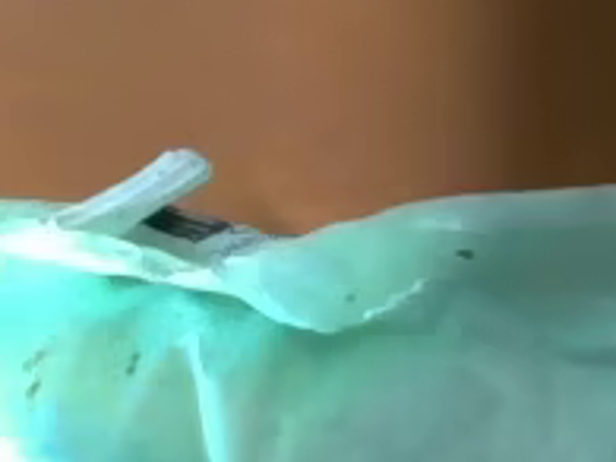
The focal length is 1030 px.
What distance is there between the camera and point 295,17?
0.538ft

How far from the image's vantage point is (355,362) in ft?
0.261

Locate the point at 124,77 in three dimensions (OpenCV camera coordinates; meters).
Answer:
(-0.035, -0.029, 0.195)

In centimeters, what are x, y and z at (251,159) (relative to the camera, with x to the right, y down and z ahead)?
(-1.0, -1.2, 18.0)

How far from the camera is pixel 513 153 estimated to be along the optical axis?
0.483 ft

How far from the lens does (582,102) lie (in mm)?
139

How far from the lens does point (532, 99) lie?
0.468 ft

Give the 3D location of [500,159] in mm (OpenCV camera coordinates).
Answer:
(27, -10, 149)

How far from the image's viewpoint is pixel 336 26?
160 millimetres

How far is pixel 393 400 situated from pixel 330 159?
95 millimetres

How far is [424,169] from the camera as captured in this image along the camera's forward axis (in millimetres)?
158

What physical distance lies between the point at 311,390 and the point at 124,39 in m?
0.128

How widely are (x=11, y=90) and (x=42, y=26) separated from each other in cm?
2.1

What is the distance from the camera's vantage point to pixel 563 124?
0.141m

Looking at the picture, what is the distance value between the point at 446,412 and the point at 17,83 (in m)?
0.165

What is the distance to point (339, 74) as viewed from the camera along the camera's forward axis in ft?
0.532
